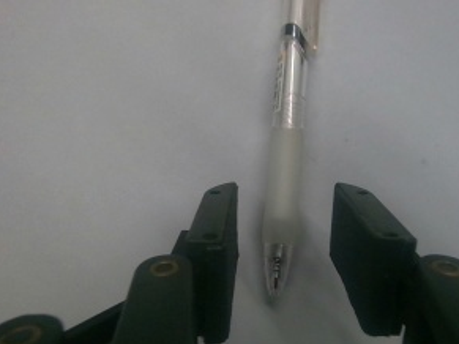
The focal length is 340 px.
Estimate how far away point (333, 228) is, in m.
0.093
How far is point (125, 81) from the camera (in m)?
0.130
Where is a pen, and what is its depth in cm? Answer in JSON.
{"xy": [298, 30], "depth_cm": 12.9}
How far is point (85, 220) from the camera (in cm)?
11.6
